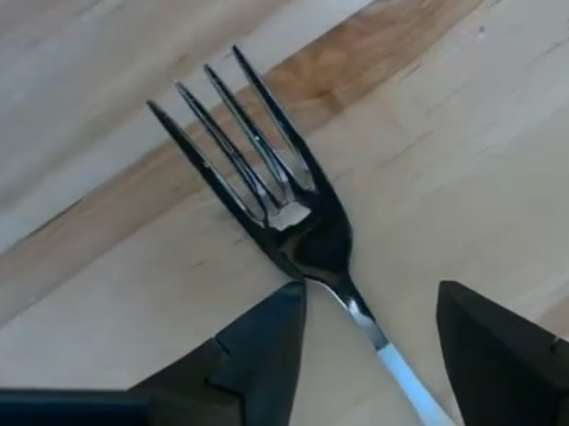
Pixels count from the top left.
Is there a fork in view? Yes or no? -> Yes
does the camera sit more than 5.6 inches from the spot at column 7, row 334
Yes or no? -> No
